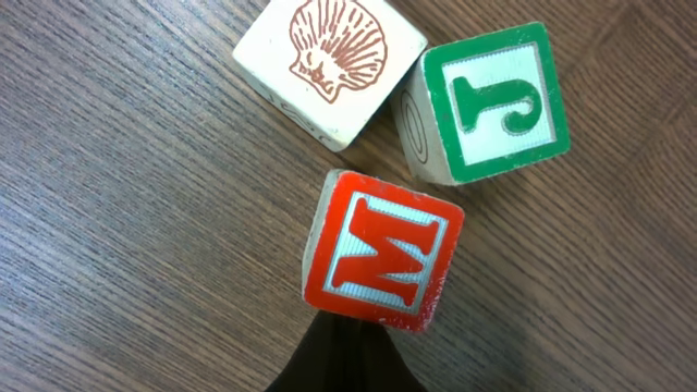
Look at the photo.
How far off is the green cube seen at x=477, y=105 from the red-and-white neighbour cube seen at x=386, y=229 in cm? 3 centimetres
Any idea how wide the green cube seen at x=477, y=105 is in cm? 4 centimetres
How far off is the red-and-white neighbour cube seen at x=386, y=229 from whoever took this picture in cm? 8 centimetres
